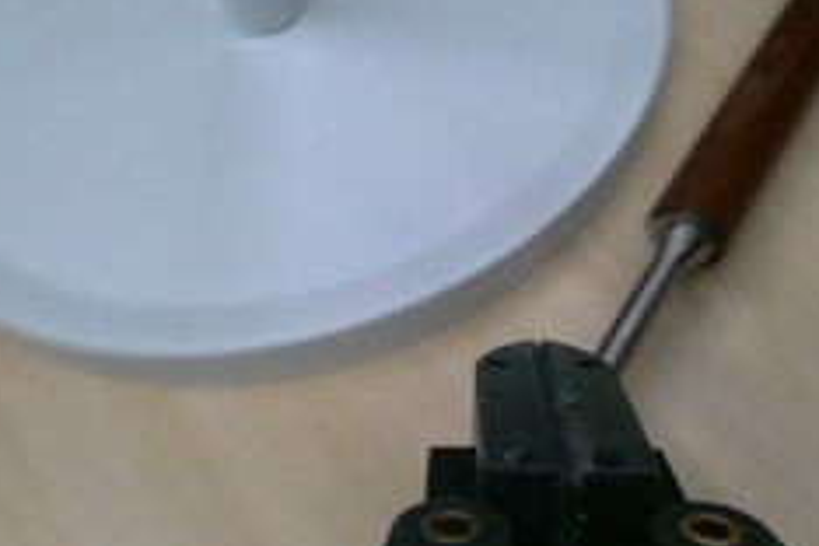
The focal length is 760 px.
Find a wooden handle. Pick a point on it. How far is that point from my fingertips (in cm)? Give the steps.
Where the fingertips would meet: at (520, 404), depth ~ 11.2 cm
Wooden handle: at (775, 85), depth ~ 16.7 cm
Ahead = object depth - fingertip depth = 16.7 - 11.2 = 5.5 cm
Right of the fingertips ~ 6.1 cm
Down from the fingertips ~ -6.6 cm
Total distance = sqrt(ahead**2 + right**2 + down**2) = sqrt(5.5**2 + 6.1**2 + (-6.6)**2) = 10.5 cm
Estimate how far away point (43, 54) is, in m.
0.200
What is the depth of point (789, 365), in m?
0.151
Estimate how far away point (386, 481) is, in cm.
14.7
